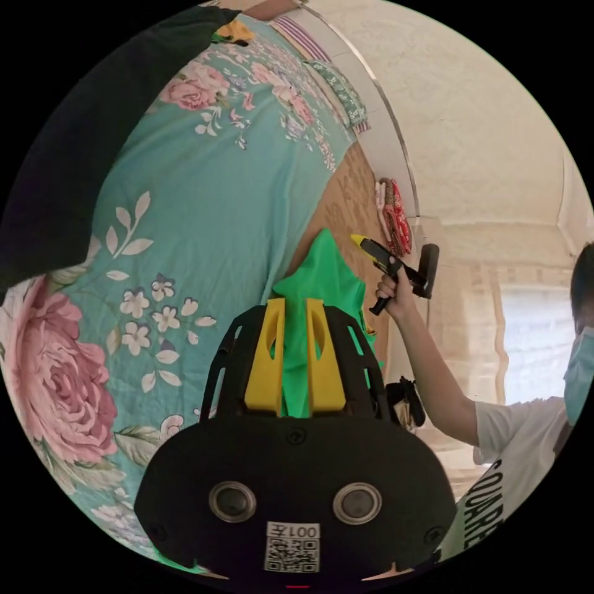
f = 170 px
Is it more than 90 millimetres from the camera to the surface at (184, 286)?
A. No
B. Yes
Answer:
B
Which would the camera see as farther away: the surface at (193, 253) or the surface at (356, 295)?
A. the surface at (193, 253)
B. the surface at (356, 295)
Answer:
B
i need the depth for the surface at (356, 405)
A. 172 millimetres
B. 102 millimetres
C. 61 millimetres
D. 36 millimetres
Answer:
C
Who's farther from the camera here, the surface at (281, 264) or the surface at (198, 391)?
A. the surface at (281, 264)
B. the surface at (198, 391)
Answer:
A
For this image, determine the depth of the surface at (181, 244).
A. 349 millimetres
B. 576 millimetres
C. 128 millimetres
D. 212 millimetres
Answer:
C
